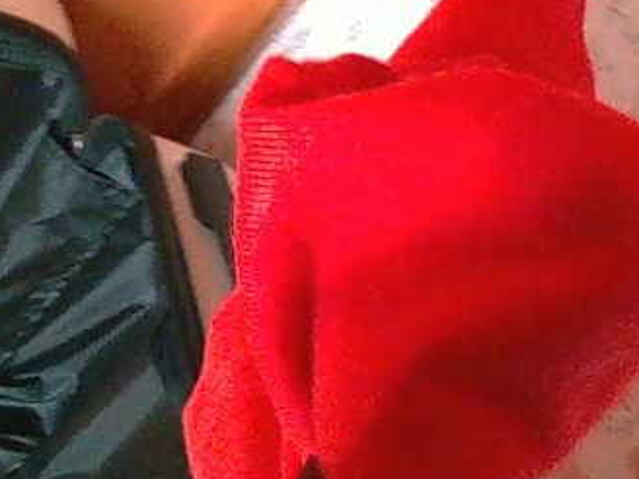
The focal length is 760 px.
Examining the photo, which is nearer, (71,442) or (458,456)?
(458,456)

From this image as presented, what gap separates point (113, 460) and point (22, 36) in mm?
289

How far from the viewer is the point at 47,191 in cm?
49.6

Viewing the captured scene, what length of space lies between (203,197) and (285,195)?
327 millimetres

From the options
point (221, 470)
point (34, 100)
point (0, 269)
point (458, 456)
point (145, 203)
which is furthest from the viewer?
point (0, 269)

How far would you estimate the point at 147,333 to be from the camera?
544 mm

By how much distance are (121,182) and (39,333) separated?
175 millimetres

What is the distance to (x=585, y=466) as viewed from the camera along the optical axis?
308mm

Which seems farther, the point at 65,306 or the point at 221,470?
the point at 65,306

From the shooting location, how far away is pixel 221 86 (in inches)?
22.65

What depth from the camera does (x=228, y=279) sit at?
1.271ft

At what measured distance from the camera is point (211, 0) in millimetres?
547

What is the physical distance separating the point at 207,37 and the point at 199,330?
11.26 inches

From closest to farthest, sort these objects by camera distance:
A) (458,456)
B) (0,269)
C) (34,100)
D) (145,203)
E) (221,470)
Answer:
(458,456) < (221,470) < (145,203) < (34,100) < (0,269)

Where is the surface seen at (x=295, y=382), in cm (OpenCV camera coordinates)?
(-0.3, 1.8, 9.5)

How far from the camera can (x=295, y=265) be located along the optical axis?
9.4cm

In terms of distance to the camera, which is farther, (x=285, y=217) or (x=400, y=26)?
(x=400, y=26)

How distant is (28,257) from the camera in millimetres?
526

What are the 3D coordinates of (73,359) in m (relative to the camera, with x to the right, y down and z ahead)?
(-0.191, 0.093, 0.606)

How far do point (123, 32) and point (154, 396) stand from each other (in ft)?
0.839

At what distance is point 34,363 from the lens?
2.007 ft

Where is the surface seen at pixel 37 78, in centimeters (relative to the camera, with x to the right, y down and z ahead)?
(-16.5, -9.5, 45.5)
